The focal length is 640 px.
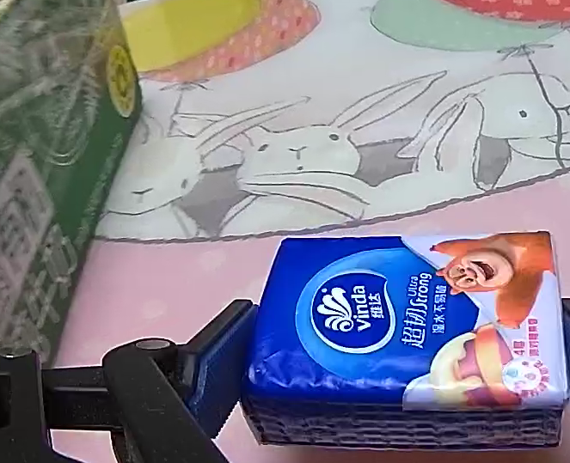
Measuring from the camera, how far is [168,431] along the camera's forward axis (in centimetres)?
7.6

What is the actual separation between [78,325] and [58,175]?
1.94 inches

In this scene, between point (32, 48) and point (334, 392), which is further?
point (32, 48)

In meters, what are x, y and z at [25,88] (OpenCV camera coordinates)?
(-0.083, -0.041, 0.181)

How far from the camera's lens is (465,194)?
19.3 cm

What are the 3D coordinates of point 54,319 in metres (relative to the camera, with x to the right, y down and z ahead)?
(-0.072, 0.028, 0.185)

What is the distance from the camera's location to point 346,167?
21.9 centimetres

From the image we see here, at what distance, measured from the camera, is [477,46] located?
26.7 cm

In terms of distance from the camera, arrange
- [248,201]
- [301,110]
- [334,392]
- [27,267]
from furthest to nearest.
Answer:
1. [301,110]
2. [248,201]
3. [27,267]
4. [334,392]

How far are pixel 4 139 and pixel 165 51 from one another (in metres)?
0.189

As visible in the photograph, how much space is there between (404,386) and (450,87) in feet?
0.562

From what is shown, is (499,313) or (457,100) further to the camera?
(457,100)

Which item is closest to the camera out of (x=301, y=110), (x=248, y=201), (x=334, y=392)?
(x=334, y=392)

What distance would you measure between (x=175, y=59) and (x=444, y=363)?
0.867ft

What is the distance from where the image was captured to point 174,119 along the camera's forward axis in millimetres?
274

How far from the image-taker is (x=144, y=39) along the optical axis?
36.3cm

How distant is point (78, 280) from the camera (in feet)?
0.676

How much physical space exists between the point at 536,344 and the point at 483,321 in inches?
0.41

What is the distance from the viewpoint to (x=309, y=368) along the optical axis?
11.1 cm

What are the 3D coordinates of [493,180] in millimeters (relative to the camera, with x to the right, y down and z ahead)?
(67, -16, 195)

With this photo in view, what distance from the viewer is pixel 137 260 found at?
0.679 feet

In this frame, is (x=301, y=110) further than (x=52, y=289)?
Yes

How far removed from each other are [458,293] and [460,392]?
0.069ft
